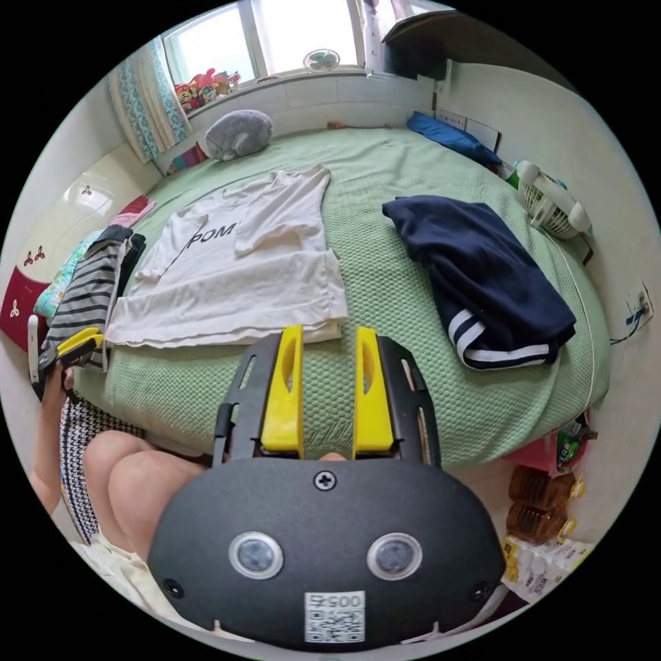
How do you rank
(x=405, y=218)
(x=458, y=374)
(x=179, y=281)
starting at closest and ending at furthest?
(x=458, y=374)
(x=405, y=218)
(x=179, y=281)

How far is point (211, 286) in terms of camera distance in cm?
25.8

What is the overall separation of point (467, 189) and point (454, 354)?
43.5 cm

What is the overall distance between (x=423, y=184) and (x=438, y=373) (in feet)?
1.40

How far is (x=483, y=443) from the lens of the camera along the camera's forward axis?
0.16m

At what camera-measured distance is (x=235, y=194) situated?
37.4cm

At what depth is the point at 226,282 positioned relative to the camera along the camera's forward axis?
25.4cm

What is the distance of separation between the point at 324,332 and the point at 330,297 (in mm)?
41

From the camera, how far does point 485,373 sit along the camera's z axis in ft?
0.56

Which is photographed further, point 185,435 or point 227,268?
point 227,268

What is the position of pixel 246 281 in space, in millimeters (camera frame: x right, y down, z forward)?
(-120, -75, 246)

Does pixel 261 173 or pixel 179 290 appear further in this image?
pixel 261 173

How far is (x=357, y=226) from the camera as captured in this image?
0.26 m

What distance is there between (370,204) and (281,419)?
1.136 ft

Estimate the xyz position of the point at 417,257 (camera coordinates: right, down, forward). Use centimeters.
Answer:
(10.0, -9.3, 20.5)

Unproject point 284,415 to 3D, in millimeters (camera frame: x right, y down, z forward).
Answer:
(-19, 30, 68)

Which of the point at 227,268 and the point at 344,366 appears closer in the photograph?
the point at 344,366

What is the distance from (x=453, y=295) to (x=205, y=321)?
1.022 feet

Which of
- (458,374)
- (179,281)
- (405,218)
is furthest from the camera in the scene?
(179,281)

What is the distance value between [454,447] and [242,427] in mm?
217

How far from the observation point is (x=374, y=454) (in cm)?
6.0

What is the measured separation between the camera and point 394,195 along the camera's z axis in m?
0.30

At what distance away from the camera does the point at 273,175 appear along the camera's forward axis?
1.268 ft
